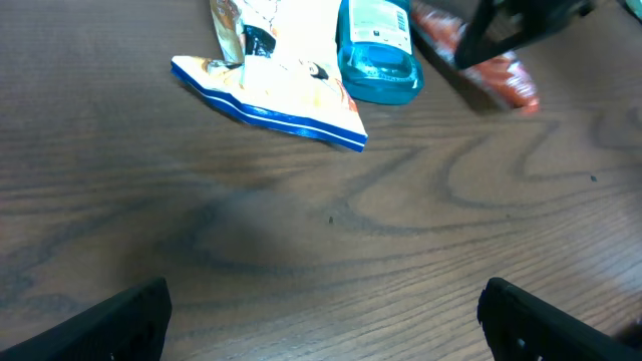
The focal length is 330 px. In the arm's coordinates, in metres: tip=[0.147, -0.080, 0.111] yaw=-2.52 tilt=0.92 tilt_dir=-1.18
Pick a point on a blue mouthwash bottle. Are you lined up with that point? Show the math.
Blue mouthwash bottle: pixel (382, 73)
Going straight down, the gripper lands at: (265, 314)
Gap right in the picture ≈ 0.075 m
Gap up in the picture ≈ 0.182 m
Picture right, in the arm's axes = (cos(yaw), sin(yaw)) = (cos(-2.52), sin(-2.52)) = (-0.813, -0.582)
Picture up, in the arm's axes = (-sin(yaw), cos(yaw)) = (0.582, -0.813)
Move = gap right * picture right + gap up * picture up = 0.075 * (-0.813, -0.582) + 0.182 * (0.582, -0.813) = (0.045, -0.192) m
Goal = tip + move = (0.147, -0.080) + (0.045, -0.192) = (0.192, -0.272) m
Distance to move = sqrt(0.045^2 + (-0.192)^2) = 0.197 m
Lined up (within 0.02 m)? 0.197 >= 0.02, so no
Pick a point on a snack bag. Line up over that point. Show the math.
Snack bag: pixel (282, 91)
Going straight down, the gripper lands at: (265, 314)
Gap right in the picture ≈ -0.006 m (measured parallel to the ground, though from here the point appears right of the landing spot)
Gap up in the picture ≈ 0.138 m
Picture right, in the arm's axes = (cos(yaw), sin(yaw)) = (cos(-2.52), sin(-2.52)) = (-0.813, -0.582)
Picture up, in the arm's axes = (-sin(yaw), cos(yaw)) = (0.582, -0.813)
Move = gap right * picture right + gap up * picture up = -0.006 * (-0.813, -0.582) + 0.138 * (0.582, -0.813) = (0.085, -0.109) m
Goal = tip + move = (0.147, -0.080) + (0.085, -0.109) = (0.232, -0.189) m
Distance to move = sqrt(0.085^2 + (-0.109)^2) = 0.138 m
Lined up before the move (within 0.02 m)? 0.138 >= 0.02, so no
